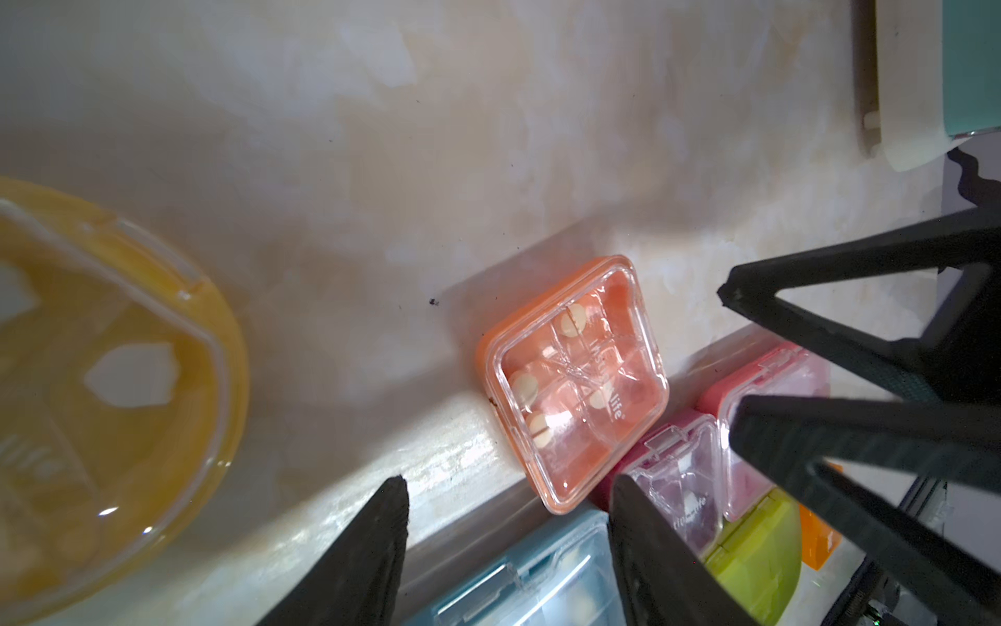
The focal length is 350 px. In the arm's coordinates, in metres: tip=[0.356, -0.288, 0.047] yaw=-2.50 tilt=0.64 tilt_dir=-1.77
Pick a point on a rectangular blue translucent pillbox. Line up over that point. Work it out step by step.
Rectangular blue translucent pillbox: at (542, 574)
Going straight down, the gripper lands at: (457, 454)
Error right in the image ≈ 0.023 m
Error up in the image ≈ -0.037 m
Image right, in the arm's axes = (cos(yaw), sin(yaw)) = (cos(-2.50), sin(-2.50)) = (-0.801, -0.598)
Image up, in the arm's axes = (-sin(yaw), cos(yaw)) = (0.598, -0.801)
Move = error right × image right + error up × image up = 0.023 × (-0.801, -0.598) + (-0.037) × (0.598, -0.801) = (-0.041, 0.016) m
New position = tip + move = (0.356, -0.288) + (-0.041, 0.016) = (0.315, -0.272) m
Length of the move = √((-0.041)² + 0.016²) = 0.044 m
Already lined up (within 0.02 m)? 0.044 ≥ 0.02, so no
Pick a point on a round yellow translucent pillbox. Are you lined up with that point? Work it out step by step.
Round yellow translucent pillbox: at (108, 380)
Going straight down, the gripper lands at: (457, 454)
Error right in the image ≈ -0.080 m
Error up in the image ≈ 0.038 m
Image right, in the arm's axes = (cos(yaw), sin(yaw)) = (cos(-2.50), sin(-2.50)) = (-0.801, -0.598)
Image up, in the arm's axes = (-sin(yaw), cos(yaw)) = (0.598, -0.801)
Move = error right × image right + error up × image up = -0.080 × (-0.801, -0.598) + 0.038 × (0.598, -0.801) = (0.087, 0.017) m
New position = tip + move = (0.356, -0.288) + (0.087, 0.017) = (0.443, -0.271) m
Length of the move = √(0.087² + 0.017²) = 0.089 m
Lined up (within 0.02 m)? 0.089 ≥ 0.02, so no
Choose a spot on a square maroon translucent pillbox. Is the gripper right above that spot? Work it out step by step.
Square maroon translucent pillbox: at (682, 478)
Going straight down, the gripper lands at: (457, 454)
Error right in the image ≈ 0.102 m
Error up in the image ≈ -0.027 m
Image right, in the arm's axes = (cos(yaw), sin(yaw)) = (cos(-2.50), sin(-2.50)) = (-0.801, -0.598)
Image up, in the arm's axes = (-sin(yaw), cos(yaw)) = (0.598, -0.801)
Move = error right × image right + error up × image up = 0.102 × (-0.801, -0.598) + (-0.027) × (0.598, -0.801) = (-0.098, -0.039) m
New position = tip + move = (0.356, -0.288) + (-0.098, -0.039) = (0.258, -0.327) m
Length of the move = √((-0.098)² + (-0.039)²) = 0.105 m
Lined up (within 0.02 m)? 0.105 ≥ 0.02, so no
